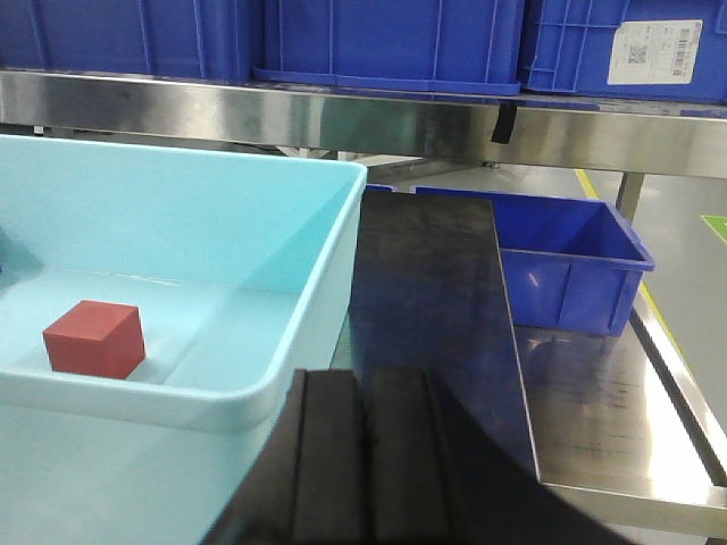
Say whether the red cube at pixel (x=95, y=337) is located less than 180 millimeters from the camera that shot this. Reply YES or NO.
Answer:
NO
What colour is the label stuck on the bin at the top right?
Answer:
The label is white.
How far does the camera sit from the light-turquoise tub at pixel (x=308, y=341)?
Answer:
236 millimeters
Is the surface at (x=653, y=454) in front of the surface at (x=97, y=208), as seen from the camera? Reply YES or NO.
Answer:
NO
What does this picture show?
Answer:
It shows a close view from a gripper of a pale turquoise tub with a red block in it, beside a dark surface and metal work surfaces holding blue bins.
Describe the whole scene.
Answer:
A pale turquoise tub holding a red block fills the left side, with dark gripper fingers reaching in from the bottom edge. To its right is a dark flat surface with a metal strip alongside, and an open blue bin sits beyond. Further back, more blue bins stand on a raised metal surface, one of them bearing a white label.
